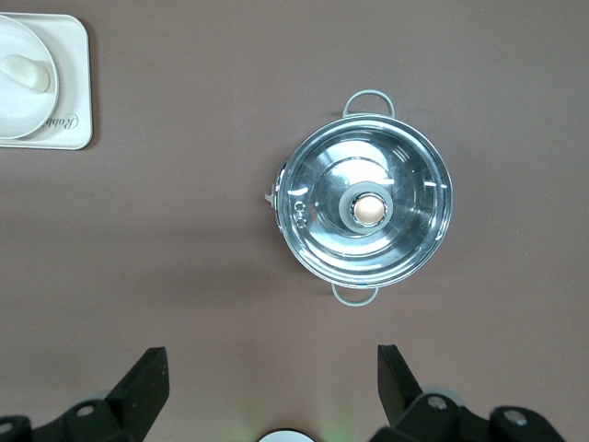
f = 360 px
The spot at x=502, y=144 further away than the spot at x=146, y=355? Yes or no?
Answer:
yes
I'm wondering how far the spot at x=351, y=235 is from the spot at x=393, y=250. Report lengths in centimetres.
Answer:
roughly 7.1 cm
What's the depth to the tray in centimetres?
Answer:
roughly 61.3 cm
